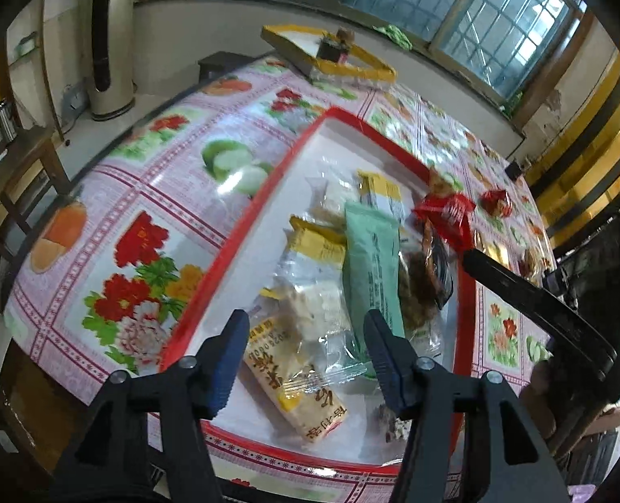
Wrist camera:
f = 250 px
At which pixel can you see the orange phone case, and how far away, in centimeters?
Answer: Orange phone case not found.
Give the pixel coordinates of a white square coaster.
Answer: No white square coaster in this image.
distance from camera to the spot at pixel column 280, row 299 in centimeters?
Answer: 13.1
Locate the red-rimmed white tray and estimate the distance from the camera (centimeters).
Answer: column 268, row 189, 16.2 cm
What's the depth of the mint-green pack in this frame in centimeters?
Answer: 17.0
Tell me how far it is between the spot at pixel column 370, row 290 and the spot at pixel column 397, row 293. I need it in centimeters.
Answer: 3.2
